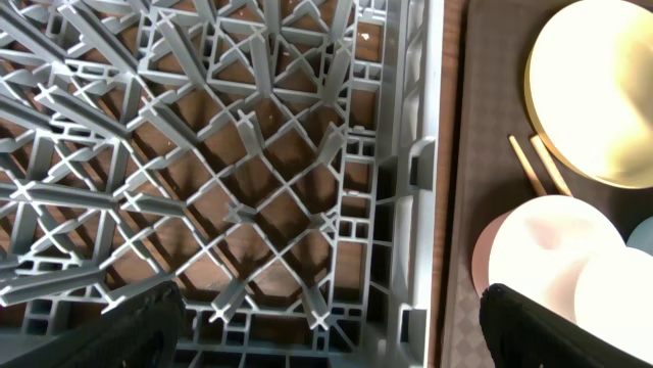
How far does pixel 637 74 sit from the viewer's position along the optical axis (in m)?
0.329

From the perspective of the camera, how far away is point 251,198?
0.270 meters

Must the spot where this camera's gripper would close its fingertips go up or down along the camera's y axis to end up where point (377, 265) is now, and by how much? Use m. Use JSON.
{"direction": "down", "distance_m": 0.031}

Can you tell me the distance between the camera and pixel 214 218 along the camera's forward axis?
26.5cm

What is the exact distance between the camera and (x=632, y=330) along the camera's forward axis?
197 mm

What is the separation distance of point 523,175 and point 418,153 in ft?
0.504

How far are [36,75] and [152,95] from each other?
0.085m

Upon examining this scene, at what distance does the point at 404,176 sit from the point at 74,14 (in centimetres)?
21.7

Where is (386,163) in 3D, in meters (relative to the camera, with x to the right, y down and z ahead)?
(0.044, -0.017, 0.257)

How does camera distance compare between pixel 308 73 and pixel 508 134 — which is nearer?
pixel 308 73

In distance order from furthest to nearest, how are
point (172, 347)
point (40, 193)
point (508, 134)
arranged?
1. point (508, 134)
2. point (40, 193)
3. point (172, 347)

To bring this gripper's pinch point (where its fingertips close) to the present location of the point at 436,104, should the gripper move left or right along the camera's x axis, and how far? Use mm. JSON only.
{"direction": "right", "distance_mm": 64}

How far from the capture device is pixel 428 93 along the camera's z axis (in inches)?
7.74

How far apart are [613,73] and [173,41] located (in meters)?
0.399

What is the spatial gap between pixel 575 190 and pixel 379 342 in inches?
9.32

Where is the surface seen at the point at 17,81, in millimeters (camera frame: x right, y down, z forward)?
(-231, -76, 244)

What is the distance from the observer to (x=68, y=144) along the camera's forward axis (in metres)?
0.249

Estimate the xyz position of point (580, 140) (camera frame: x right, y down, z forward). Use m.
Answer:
(0.237, -0.042, 0.311)

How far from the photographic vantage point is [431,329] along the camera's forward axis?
0.901 ft

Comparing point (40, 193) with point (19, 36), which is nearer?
point (40, 193)

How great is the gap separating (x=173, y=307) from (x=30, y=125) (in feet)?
0.754

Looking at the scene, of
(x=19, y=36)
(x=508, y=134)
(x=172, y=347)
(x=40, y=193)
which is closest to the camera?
(x=172, y=347)

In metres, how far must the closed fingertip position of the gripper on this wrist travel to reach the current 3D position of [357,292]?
0.182

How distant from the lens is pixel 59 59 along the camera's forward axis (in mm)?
249

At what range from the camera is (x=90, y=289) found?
0.771 feet

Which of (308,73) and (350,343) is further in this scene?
(308,73)

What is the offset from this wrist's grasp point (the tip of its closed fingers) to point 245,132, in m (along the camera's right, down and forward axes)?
(-0.049, -0.065, 0.104)
